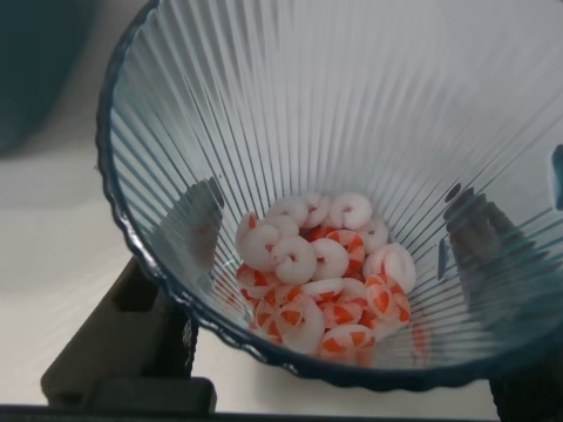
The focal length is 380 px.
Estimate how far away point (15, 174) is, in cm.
16.9
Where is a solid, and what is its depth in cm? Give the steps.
Pixel: (320, 276)
Endpoints: (329, 239), (330, 278)
Apparent size = √((330 − 329)² + (278 − 239)²) = 39 px
Real size ≈ 1.4 cm
Distance = focal length × real size / apparent size = 380 × 1.4 / 39 = 13.6 cm
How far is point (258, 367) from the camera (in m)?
0.142
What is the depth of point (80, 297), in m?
0.149
